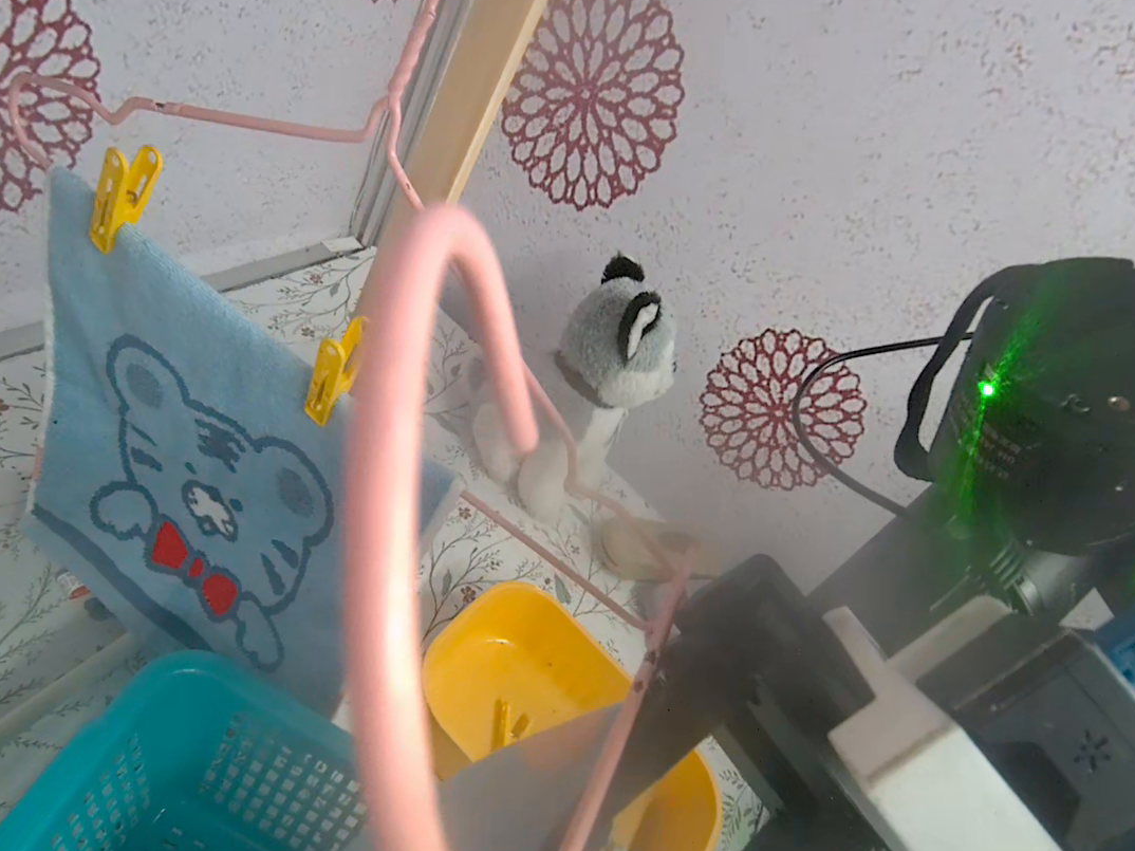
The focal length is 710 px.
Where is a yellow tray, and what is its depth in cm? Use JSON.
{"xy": [518, 654], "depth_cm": 62.2}
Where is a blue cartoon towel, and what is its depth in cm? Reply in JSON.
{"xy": [187, 496], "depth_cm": 42.6}
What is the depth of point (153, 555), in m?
0.459
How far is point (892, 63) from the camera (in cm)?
60.0
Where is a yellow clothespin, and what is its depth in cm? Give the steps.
Position in the image: (124, 183)
Edges: (109, 251), (134, 160)
Span in pixels = sqrt((134 - 109)^2 + (251 - 160)^2) = 94 px
True span: about 4.4 cm
Distance from the camera = focal length * true span / span in pixels = 710 * 4.4 / 94 = 33.2 cm
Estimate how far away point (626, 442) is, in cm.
88.9
